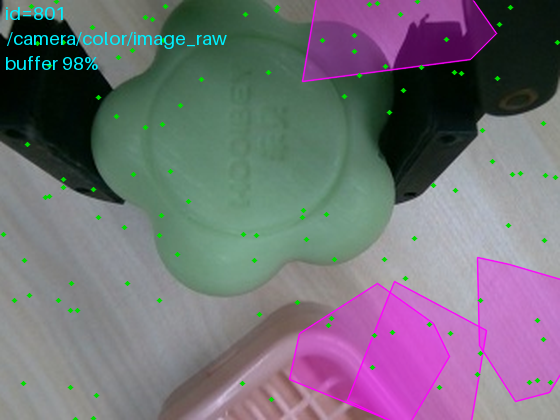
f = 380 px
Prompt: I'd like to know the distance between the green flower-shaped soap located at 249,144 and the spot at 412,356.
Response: about 12.0 cm

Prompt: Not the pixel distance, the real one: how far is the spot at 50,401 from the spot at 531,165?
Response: about 21.1 cm

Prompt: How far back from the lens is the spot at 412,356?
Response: about 14.8 cm

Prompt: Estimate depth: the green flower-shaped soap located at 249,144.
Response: about 6.8 cm

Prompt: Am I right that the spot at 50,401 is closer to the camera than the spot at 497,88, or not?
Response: no

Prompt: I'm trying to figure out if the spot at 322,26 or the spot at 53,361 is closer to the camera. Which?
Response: the spot at 322,26

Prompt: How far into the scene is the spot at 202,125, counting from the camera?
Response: about 6.8 cm

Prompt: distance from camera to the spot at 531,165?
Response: about 15.1 cm

